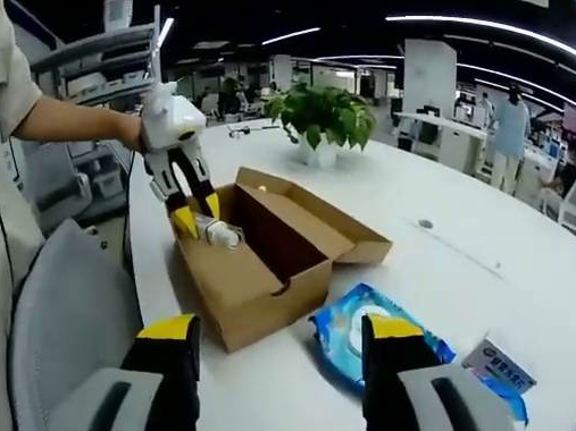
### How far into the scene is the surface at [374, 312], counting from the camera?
273 mm

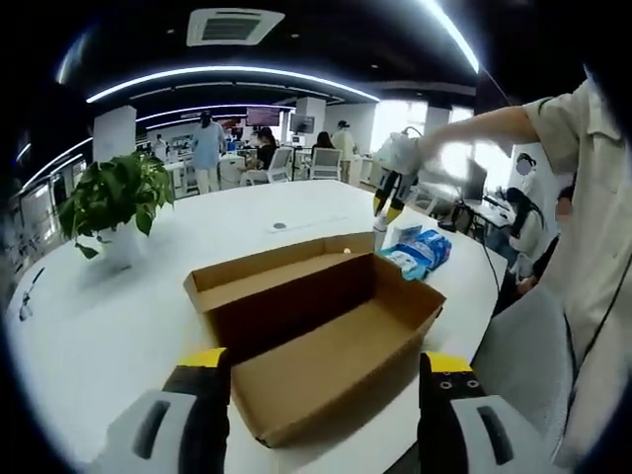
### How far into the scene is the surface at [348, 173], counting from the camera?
3615 mm

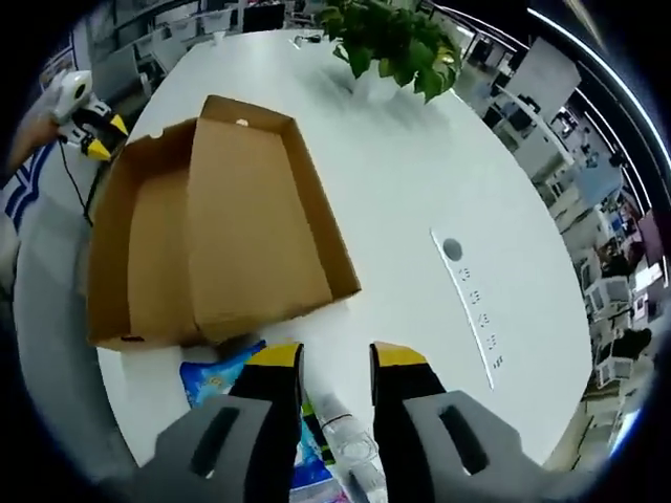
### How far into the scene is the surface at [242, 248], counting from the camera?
203 mm

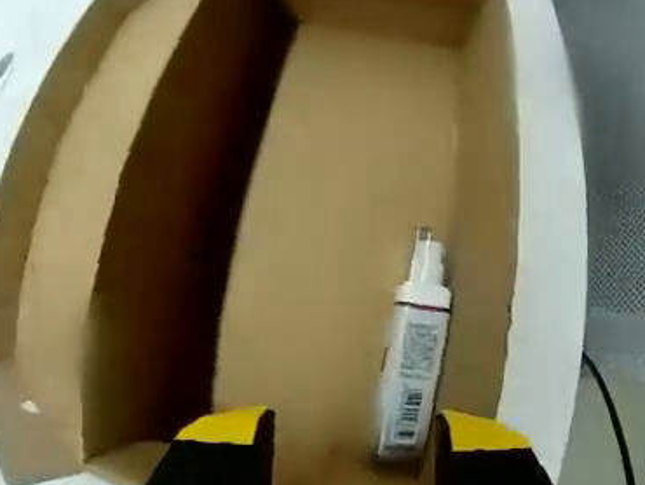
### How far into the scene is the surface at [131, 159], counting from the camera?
135 mm

